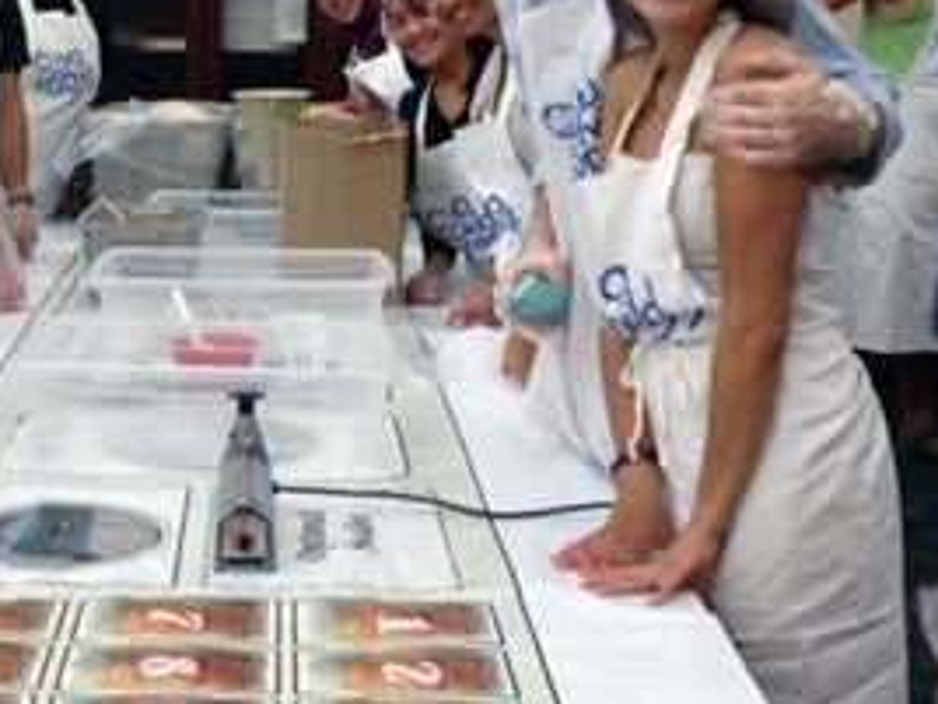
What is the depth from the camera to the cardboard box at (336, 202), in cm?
265.4
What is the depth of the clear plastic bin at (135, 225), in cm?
277.9
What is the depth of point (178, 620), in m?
1.360
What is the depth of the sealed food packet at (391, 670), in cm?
126.0
